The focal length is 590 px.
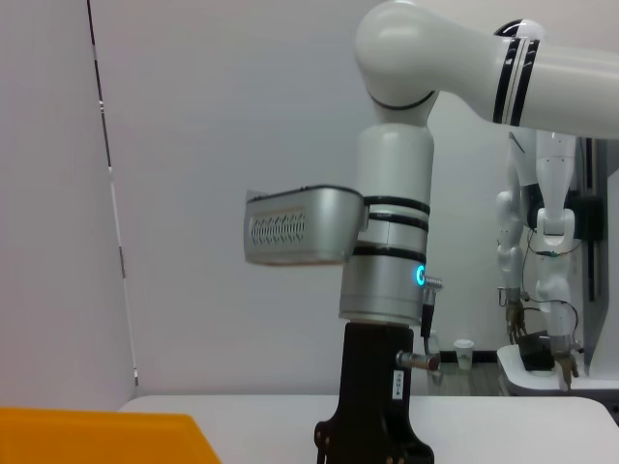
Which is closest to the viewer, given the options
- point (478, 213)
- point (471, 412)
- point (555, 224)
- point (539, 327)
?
point (471, 412)

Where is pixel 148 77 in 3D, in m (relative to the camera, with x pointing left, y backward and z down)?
(0.201, -0.774, -0.205)

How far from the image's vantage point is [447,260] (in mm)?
2662

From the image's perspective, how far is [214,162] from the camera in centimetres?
77.6

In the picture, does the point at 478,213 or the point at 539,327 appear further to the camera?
the point at 478,213

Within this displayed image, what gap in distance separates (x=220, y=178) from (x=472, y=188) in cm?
200.2

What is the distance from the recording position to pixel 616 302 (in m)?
1.854

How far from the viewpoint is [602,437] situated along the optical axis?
60.5 cm

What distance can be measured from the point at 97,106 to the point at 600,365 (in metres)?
1.753

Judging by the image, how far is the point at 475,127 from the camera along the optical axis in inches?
100.25

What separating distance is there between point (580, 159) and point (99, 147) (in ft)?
5.213

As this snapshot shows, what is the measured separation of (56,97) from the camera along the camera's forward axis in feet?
2.296

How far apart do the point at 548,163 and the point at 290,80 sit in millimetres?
1240

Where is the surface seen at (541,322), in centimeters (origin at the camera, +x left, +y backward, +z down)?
(-92.1, -229.4, 34.1)

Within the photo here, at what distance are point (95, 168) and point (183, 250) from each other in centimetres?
15.5

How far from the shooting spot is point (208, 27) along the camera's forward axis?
752 millimetres

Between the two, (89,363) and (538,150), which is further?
(538,150)

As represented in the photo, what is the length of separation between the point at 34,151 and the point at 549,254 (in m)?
1.483

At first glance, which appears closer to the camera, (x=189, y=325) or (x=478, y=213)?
(x=189, y=325)

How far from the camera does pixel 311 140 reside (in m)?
0.750

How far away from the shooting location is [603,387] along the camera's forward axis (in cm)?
189.0

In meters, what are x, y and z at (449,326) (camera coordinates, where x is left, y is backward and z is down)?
(-0.678, -2.733, 0.426)

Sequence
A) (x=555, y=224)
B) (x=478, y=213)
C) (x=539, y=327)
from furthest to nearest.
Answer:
(x=478, y=213) > (x=539, y=327) > (x=555, y=224)
